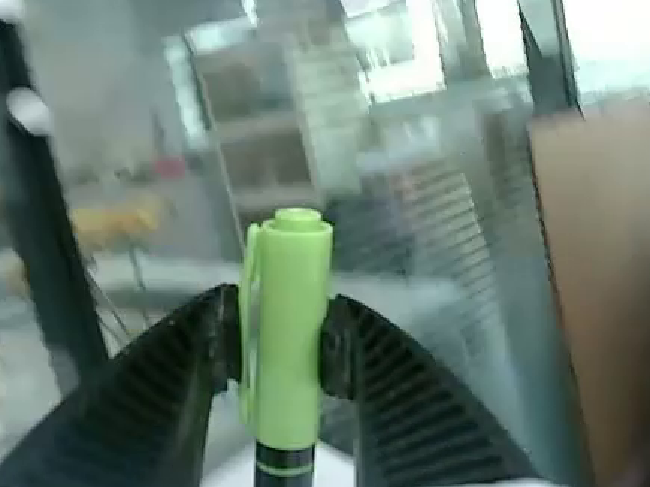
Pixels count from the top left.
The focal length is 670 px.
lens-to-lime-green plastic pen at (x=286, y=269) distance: 13.0 centimeters
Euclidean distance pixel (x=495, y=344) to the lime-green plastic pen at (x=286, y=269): 87.0 centimeters
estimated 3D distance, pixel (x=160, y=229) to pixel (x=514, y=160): 53.6 centimeters
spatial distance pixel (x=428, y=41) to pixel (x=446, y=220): 23.6 centimeters
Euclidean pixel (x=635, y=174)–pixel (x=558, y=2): 30.9 centimeters
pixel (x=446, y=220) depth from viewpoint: 89.5 centimeters
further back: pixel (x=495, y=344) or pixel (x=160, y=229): pixel (x=495, y=344)
